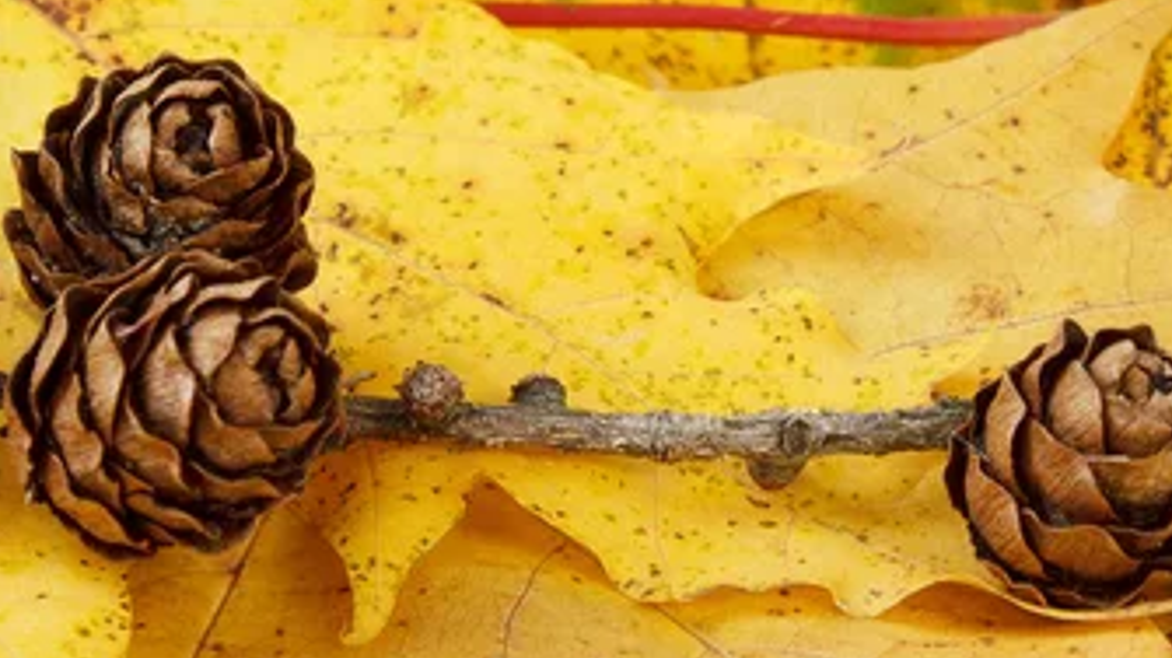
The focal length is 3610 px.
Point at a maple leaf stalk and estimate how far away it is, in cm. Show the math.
Location: (781, 22)
Endpoints: (481, 1), (1047, 22)
Size in the image = √((1047 - 481)² + (22 - 1)²) = 566 px
True size ≈ 4.9 cm
Depth = focal length · true size / size in the image = 3610 · 4.9 / 566 = 31.3 cm
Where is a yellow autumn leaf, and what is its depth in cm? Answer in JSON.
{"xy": [897, 320], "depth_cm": 27.6}
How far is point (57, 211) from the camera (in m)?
0.26
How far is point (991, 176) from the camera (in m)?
0.28
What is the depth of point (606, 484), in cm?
25.8
